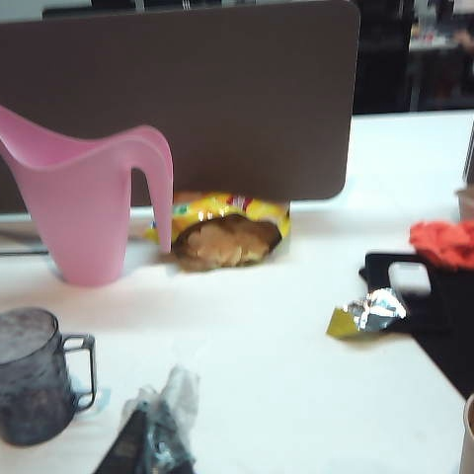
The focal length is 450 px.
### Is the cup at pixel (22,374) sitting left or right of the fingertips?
left

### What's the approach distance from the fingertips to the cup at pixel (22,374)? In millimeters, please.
185

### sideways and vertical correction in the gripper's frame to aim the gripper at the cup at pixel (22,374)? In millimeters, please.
left: 134 / down: 202

